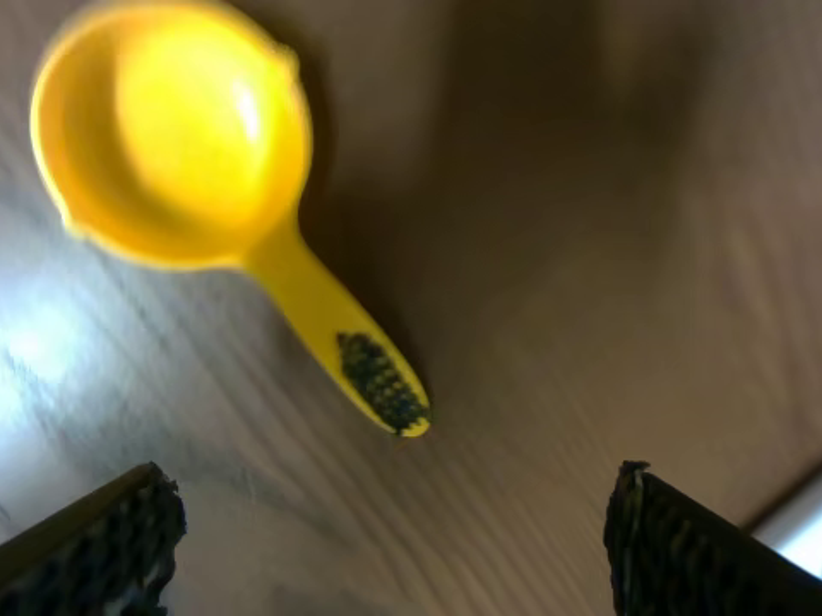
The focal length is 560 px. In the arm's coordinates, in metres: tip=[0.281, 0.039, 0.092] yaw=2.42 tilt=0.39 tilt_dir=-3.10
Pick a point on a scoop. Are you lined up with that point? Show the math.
Scoop: at (172, 113)
Spot straight below the gripper: (312, 352)
Error right in the image ≈ -0.041 m
Error up in the image ≈ 0.077 m
Image right, in the arm's axes = (cos(yaw), sin(yaw)) = (cos(2.42), sin(2.42)) = (-0.751, 0.661)
Image up, in the arm's axes = (-sin(yaw), cos(yaw)) = (-0.661, -0.751)
Move = error right × image right + error up × image up = -0.041 × (-0.751, 0.661) + 0.077 × (-0.661, -0.751) = (-0.020, -0.085) m
New position = tip + move = (0.281, 0.039) + (-0.020, -0.085) = (0.261, -0.046) m
Length of the move = √((-0.020)² + (-0.085)²) = 0.087 m
Lined up (within 0.02 m)? 0.087 ≥ 0.02, so no
